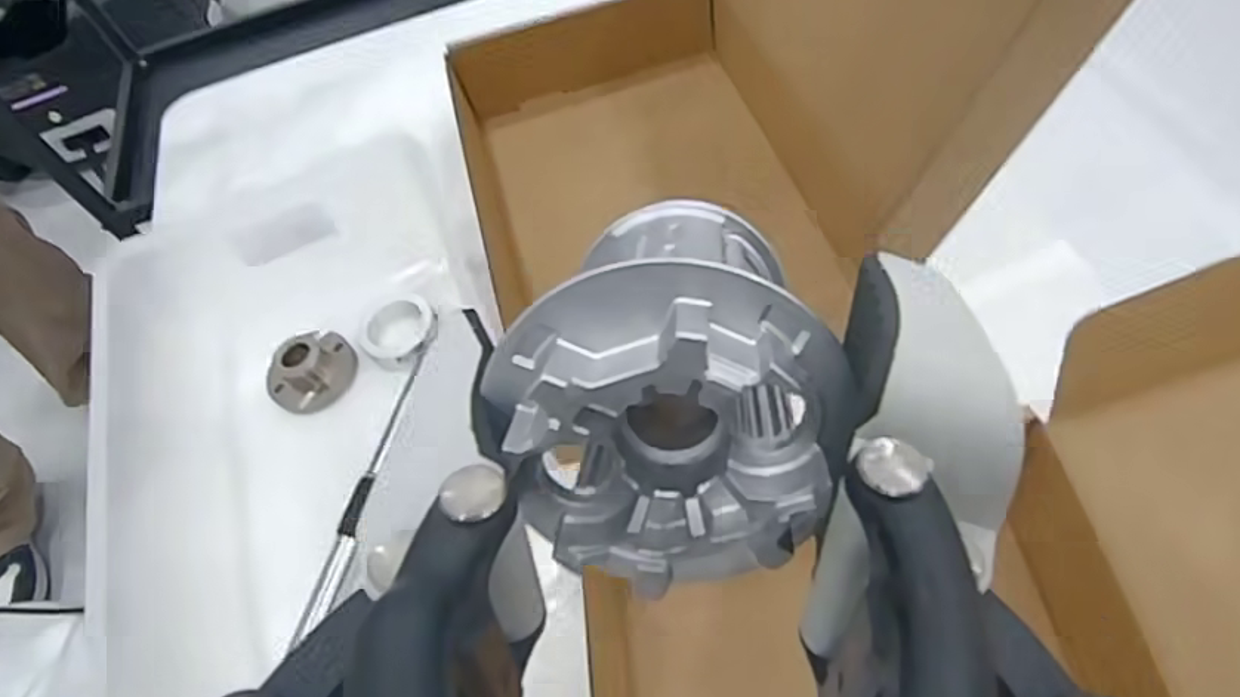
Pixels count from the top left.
A gripper closing on the grey cast-metal hub needs an opening of about 53 mm.
Relative to the camera, the grey cast-metal hub sits at a depth of 99 mm.
